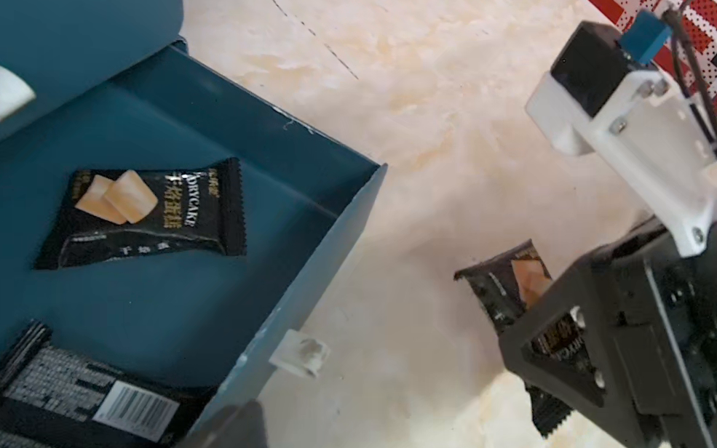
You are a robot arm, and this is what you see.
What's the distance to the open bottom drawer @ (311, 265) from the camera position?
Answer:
Its depth is about 23.0cm.
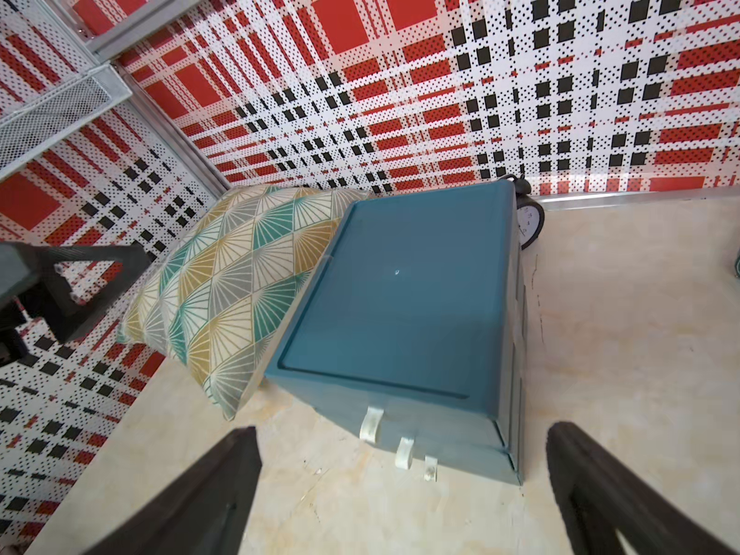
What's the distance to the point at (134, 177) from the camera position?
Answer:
Its depth is about 74.6cm.
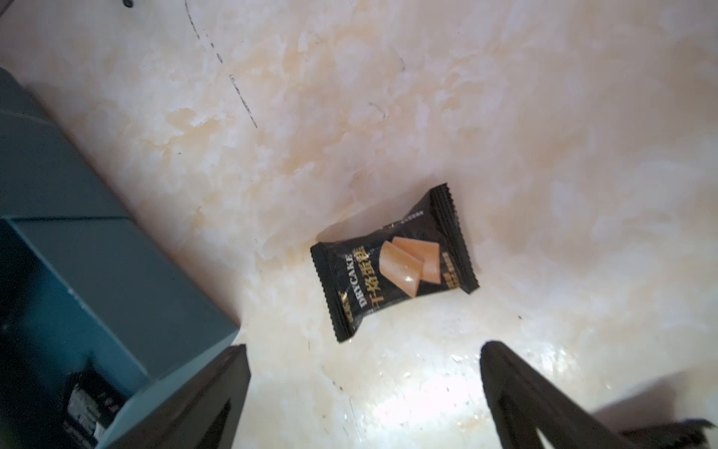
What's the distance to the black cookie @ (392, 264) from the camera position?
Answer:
Its depth is about 13.1cm.
